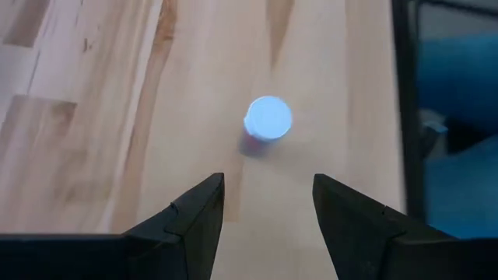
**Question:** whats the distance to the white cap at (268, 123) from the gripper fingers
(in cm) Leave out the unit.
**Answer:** 4.6

